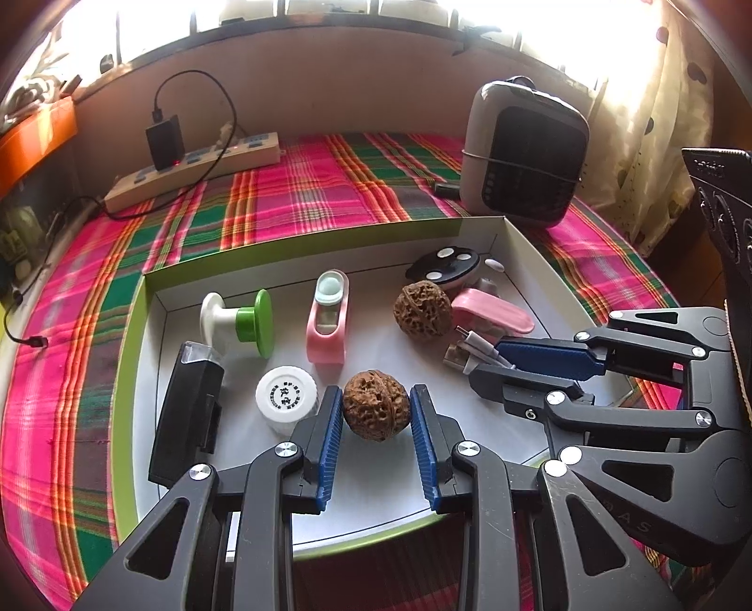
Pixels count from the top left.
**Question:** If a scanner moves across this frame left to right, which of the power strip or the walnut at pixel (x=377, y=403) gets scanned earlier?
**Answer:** The power strip

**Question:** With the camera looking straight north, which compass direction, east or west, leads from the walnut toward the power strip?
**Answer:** West

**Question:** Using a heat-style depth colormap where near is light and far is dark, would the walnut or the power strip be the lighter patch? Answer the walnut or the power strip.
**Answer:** The walnut

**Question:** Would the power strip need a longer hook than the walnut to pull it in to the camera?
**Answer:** Yes

